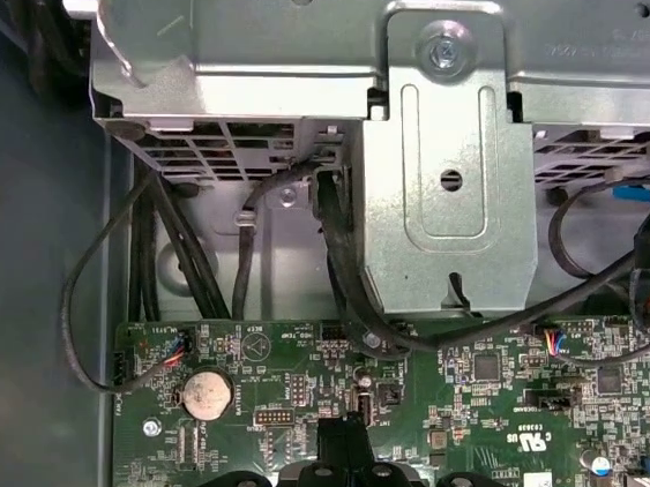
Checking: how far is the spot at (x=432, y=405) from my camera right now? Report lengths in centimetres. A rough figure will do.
about 20 centimetres
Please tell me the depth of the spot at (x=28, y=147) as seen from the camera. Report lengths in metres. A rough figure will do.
about 0.13 metres
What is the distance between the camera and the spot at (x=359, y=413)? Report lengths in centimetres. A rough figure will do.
about 14 centimetres
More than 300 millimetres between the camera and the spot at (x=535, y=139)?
no
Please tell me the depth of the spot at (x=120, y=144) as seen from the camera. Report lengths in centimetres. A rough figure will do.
about 20 centimetres
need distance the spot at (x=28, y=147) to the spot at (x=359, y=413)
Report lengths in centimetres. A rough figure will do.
about 13 centimetres
